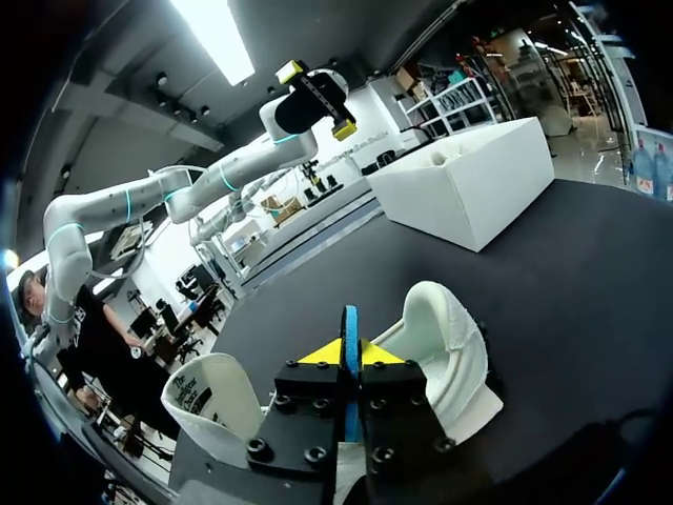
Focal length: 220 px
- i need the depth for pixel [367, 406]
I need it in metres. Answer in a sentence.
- The depth is 0.07 m.
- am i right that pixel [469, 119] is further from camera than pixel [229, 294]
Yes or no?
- Yes
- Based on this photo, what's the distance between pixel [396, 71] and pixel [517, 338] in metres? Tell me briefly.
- approx 5.57 m
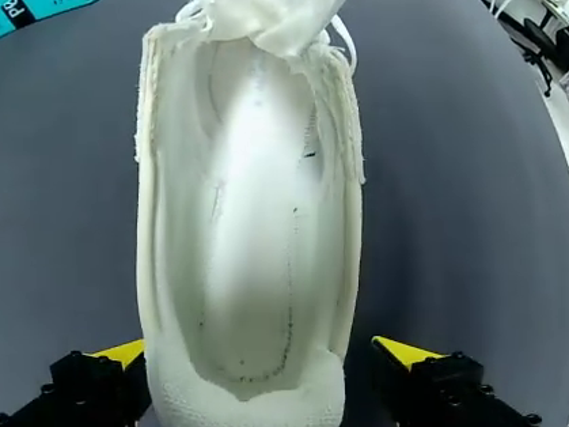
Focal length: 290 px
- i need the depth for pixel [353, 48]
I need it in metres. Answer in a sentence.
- The depth is 0.24 m.
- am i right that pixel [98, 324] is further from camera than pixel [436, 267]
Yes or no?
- No
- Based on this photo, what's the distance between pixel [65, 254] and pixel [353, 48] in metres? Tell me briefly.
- approx 0.30 m
